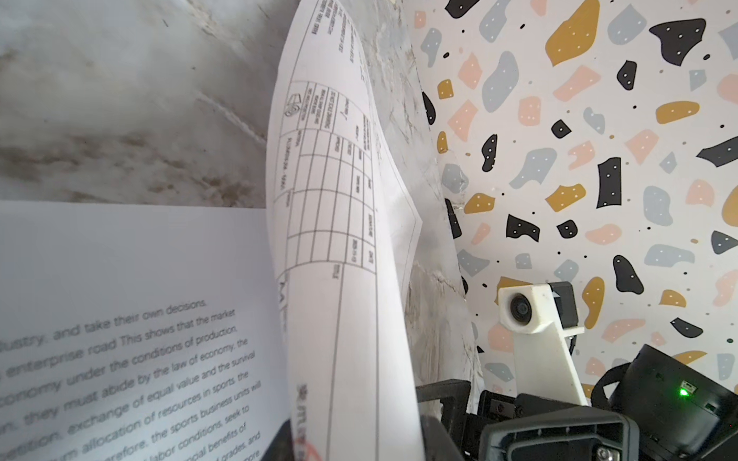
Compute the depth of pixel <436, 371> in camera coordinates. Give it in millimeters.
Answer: 324 millimeters.
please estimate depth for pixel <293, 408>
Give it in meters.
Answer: 0.073 meters.
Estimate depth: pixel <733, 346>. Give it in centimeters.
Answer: 40.6 centimeters.
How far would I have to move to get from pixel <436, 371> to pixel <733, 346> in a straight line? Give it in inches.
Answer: 14.4 inches.
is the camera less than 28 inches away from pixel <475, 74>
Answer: Yes.
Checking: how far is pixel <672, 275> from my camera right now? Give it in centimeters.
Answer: 41.0 centimeters.
